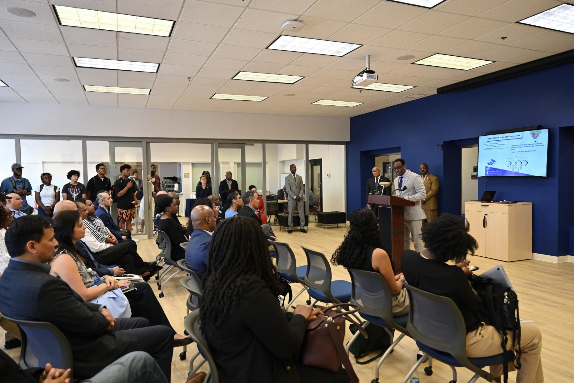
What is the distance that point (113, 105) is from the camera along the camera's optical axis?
30.1 feet

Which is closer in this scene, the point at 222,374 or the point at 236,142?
the point at 222,374

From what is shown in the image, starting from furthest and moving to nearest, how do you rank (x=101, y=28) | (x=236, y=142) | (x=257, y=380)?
1. (x=236, y=142)
2. (x=101, y=28)
3. (x=257, y=380)

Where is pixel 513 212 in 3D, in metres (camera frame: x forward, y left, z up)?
(6.38, -3.89, -0.35)

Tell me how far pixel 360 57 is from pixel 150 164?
6.46 meters

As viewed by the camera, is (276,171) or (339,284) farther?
(276,171)

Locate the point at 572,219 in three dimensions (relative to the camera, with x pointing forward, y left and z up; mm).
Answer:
(6441, -4945, -476)

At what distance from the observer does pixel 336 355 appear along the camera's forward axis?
1.73 m

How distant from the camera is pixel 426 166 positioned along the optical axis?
28.5 feet

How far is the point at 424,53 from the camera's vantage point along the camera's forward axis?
18.8 ft

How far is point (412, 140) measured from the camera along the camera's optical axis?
9360 millimetres

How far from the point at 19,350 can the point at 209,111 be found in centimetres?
782

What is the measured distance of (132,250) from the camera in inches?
186

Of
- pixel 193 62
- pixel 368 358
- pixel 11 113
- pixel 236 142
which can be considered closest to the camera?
pixel 368 358

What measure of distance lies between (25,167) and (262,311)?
9587 millimetres

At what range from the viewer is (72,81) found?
6935 millimetres

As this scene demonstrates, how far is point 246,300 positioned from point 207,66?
536 centimetres

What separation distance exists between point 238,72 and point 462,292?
5.56 m

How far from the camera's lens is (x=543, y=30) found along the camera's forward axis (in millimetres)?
4884

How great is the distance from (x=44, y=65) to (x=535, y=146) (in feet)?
27.0

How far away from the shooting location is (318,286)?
328 centimetres

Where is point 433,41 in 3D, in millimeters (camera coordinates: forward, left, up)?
(5244, -2067, 2105)
